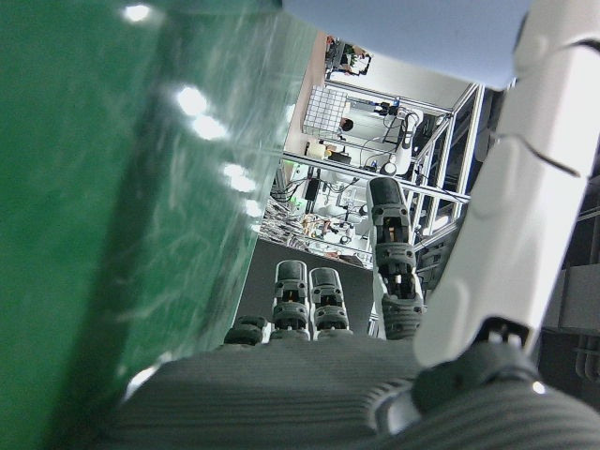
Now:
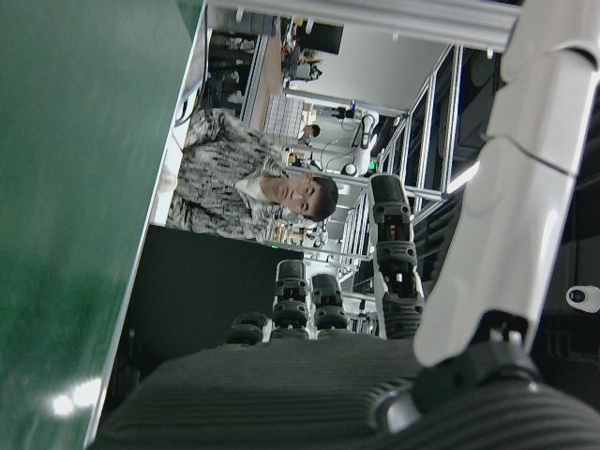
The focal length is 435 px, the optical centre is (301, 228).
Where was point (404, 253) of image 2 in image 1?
moved
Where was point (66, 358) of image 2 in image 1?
hidden
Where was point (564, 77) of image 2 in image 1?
moved
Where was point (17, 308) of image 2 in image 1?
hidden
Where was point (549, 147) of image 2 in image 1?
moved
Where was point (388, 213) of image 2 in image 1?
moved
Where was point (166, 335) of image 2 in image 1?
hidden
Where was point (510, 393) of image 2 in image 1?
on the gripper
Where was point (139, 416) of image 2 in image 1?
on the gripper
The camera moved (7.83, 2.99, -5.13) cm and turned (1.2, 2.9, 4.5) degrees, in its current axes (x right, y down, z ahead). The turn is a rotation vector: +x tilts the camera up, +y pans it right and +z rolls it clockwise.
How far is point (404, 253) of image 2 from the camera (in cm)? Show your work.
In image 1: it moved, so can't triangulate
Depth by eye ≈ 19.2 cm
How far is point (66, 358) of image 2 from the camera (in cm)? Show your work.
In image 1: hidden, so can't triangulate
Depth by eye ≈ 25.4 cm
